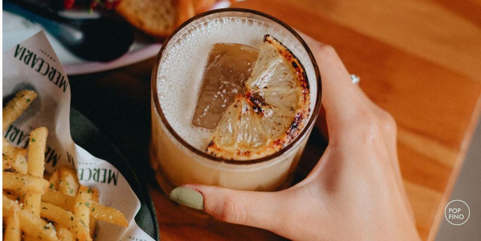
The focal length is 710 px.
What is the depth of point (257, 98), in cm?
35.7
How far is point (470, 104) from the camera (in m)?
0.465
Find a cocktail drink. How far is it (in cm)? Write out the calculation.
Location: (233, 103)
Edges: (195, 182), (271, 17)
Size in the image = √((271 − 195)² + (182 − 17)²) = 182 px
Physical size ≈ 9.3 cm
Distance = focal length × physical size / size in the image = 710 × 9.3 / 182 = 36.3 cm
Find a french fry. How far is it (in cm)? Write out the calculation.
Location: (35, 166)
Edges: (33, 213), (39, 127)
Size in the image = √((39 − 33)² + (213 − 127)²) = 86 px
Physical size ≈ 4.4 cm
Distance = focal length × physical size / size in the image = 710 × 4.4 / 86 = 36.3 cm
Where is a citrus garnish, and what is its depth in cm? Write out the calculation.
Location: (264, 107)
Edges: (235, 159), (294, 56)
Size in the image = √((294 − 235)² + (159 − 56)²) = 119 px
Physical size ≈ 6.0 cm
Distance = focal length × physical size / size in the image = 710 × 6.0 / 119 = 35.8 cm
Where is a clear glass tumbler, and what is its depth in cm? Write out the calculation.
Location: (180, 149)
Edges: (206, 183), (238, 9)
Size in the image = √((238 − 206)² + (183 − 9)²) = 177 px
Physical size ≈ 9.3 cm
Distance = focal length × physical size / size in the image = 710 × 9.3 / 177 = 37.3 cm
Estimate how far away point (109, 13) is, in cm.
47.1
